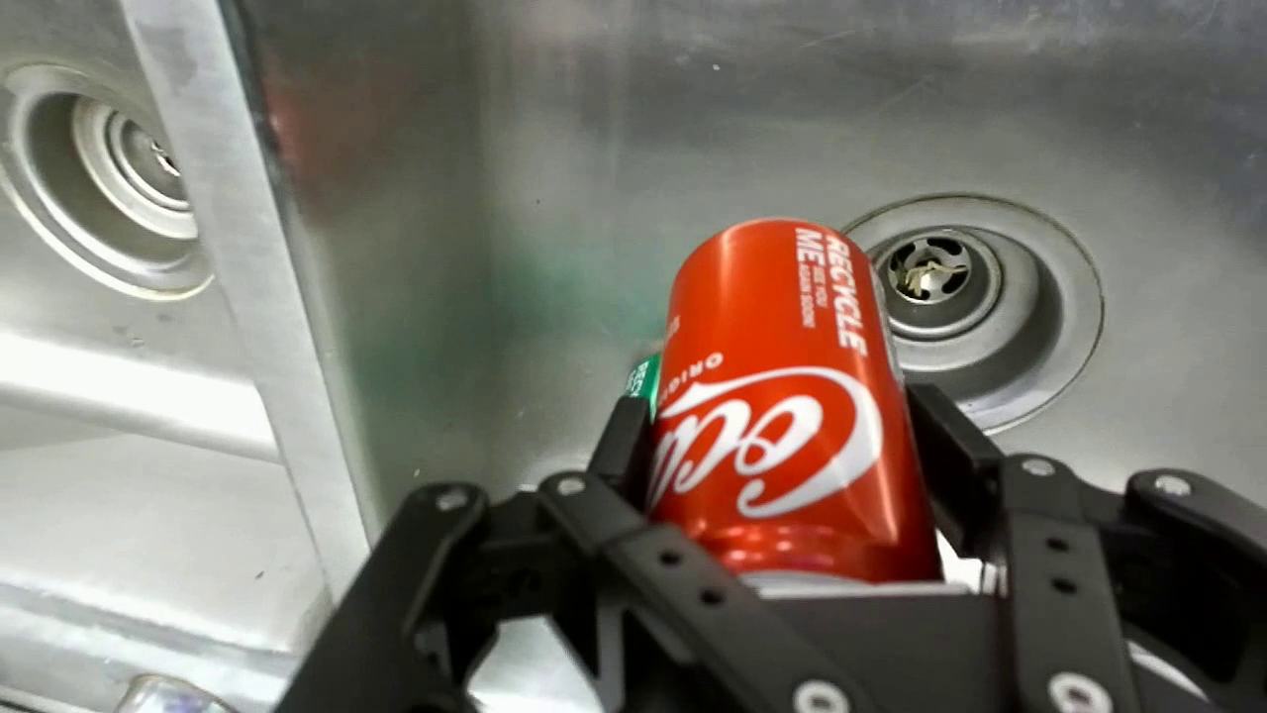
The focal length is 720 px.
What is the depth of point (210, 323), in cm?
37.1
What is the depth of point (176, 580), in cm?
32.8
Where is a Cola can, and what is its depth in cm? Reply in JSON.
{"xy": [785, 481], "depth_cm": 12.3}
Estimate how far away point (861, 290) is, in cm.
15.9
